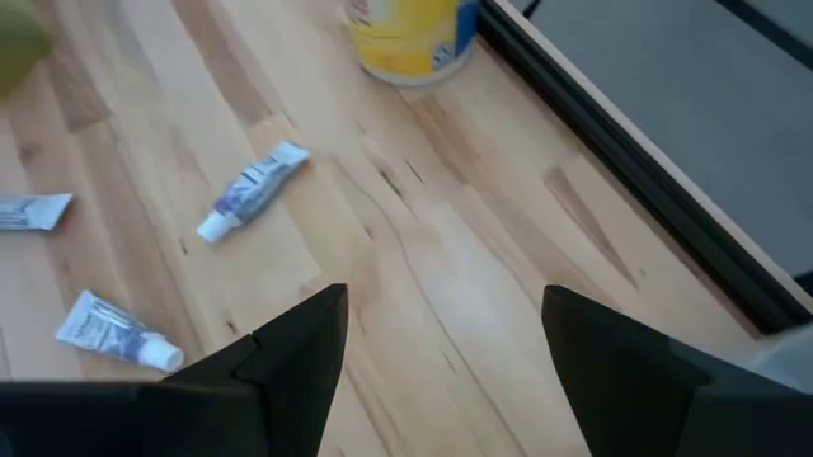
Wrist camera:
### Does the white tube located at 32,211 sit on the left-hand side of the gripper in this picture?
Yes.

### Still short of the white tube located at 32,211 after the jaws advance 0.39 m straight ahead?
No.

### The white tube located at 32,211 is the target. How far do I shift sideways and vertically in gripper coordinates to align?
Left by 0.303 m, down by 0.042 m.

